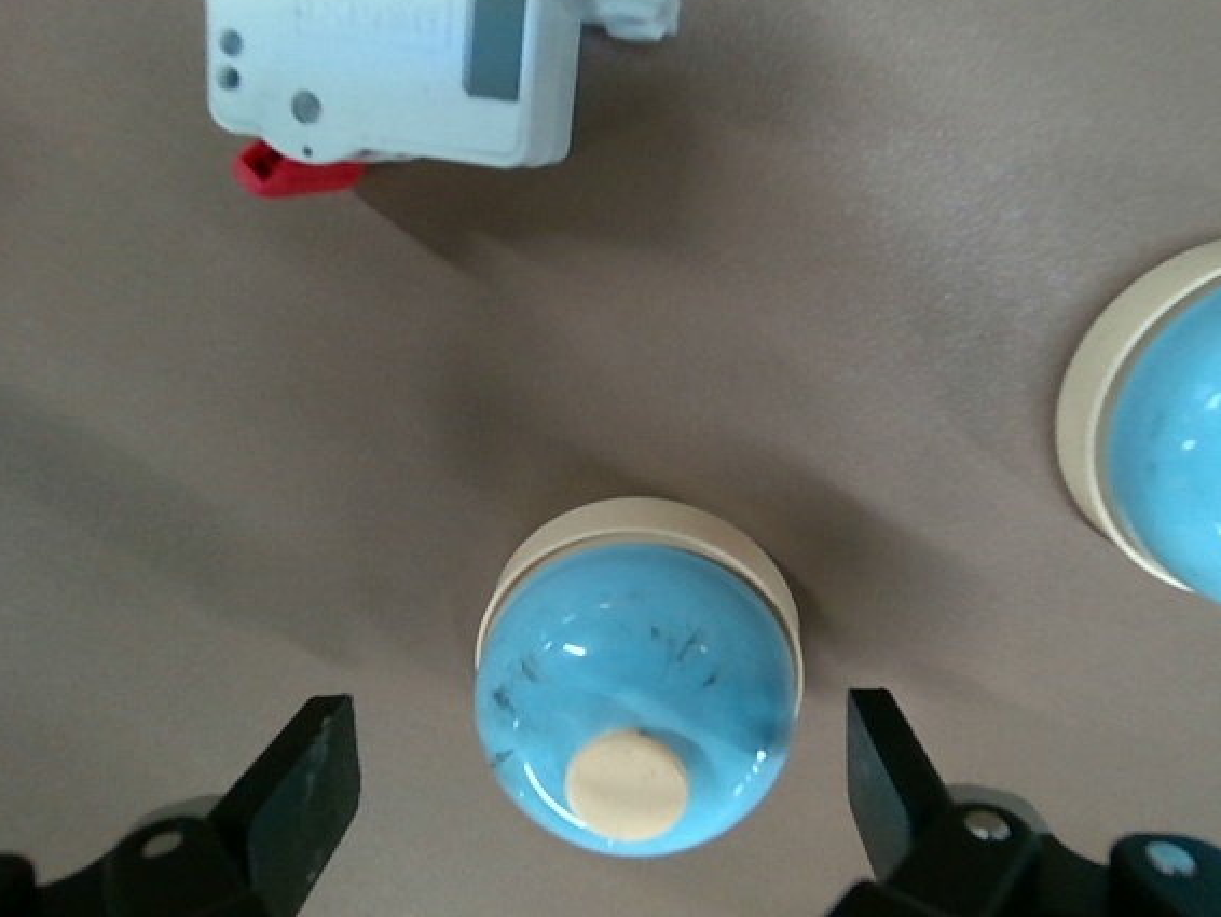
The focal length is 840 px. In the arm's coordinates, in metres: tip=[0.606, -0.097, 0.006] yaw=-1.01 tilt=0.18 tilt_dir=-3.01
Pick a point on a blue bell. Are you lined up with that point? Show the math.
Blue bell: at (637, 678)
Where the gripper would land: (601, 706)
Error right in the picture ≈ 0.010 m
Error up in the picture ≈ 0.023 m
Picture right, in the arm's axes = (cos(yaw), sin(yaw)) = (cos(-1.01), sin(-1.01)) = (0.532, -0.847)
Picture up, in the arm's axes = (-sin(yaw), cos(yaw)) = (0.847, 0.532)
Move = error right × picture right + error up × picture up = 0.010 × (0.532, -0.847) + 0.023 × (0.847, 0.532) = (0.025, 0.004) m
New position = tip + move = (0.606, -0.097) + (0.025, 0.004) = (0.631, -0.093) m
Distance to move = √(0.025² + 0.004²) = 0.025 m
Lined up (within 0.02 m)? 0.025 ≥ 0.02, so no
